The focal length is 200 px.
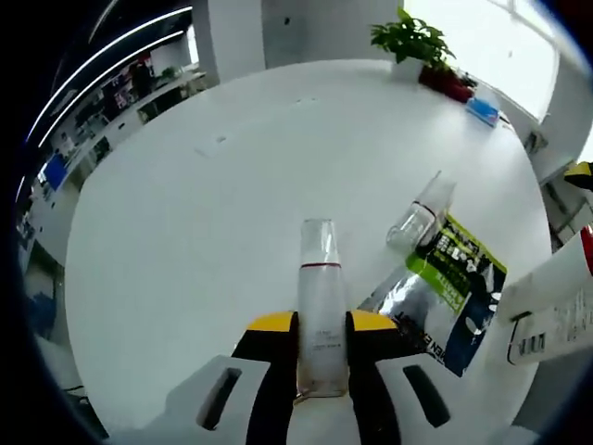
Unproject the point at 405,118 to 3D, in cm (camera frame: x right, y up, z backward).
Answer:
(18.8, 23.0, -33.2)

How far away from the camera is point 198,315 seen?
5.22 inches

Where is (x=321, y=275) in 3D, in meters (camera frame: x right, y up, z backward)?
(0.004, -0.029, -0.119)

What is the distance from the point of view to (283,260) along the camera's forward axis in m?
0.163

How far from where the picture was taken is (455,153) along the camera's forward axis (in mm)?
268

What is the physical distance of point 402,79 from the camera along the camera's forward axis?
59.5cm

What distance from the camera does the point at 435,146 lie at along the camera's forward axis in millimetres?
275

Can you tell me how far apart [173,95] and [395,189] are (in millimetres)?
2851

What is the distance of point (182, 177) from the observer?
0.232m

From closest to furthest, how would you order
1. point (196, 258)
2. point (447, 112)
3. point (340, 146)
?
point (196, 258) → point (340, 146) → point (447, 112)

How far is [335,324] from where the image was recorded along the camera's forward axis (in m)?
0.100

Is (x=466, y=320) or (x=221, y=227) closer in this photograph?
(x=466, y=320)

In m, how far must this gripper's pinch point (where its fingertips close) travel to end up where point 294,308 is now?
0.023

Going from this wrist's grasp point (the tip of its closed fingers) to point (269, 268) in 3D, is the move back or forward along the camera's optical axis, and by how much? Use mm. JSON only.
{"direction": "forward", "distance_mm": 34}

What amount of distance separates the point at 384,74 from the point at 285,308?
3.125 feet

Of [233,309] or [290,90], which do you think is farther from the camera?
[290,90]

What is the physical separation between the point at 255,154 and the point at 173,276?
18.7 cm

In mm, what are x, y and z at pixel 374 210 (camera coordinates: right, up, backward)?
(60, 18, -191)

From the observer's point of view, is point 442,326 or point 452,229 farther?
point 452,229

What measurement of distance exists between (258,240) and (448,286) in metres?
0.178

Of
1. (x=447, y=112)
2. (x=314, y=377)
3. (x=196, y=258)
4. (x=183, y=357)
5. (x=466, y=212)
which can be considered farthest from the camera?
(x=447, y=112)

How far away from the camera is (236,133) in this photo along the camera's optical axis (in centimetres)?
29.1

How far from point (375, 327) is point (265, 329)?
0.053 m

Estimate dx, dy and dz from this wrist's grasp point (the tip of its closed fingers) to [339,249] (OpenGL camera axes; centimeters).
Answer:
(2.3, 3.2, -4.4)

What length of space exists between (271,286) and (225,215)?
0.307 feet

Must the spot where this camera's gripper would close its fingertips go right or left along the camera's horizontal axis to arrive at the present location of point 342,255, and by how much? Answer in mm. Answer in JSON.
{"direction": "right", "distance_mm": 26}

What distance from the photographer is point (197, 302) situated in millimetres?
139
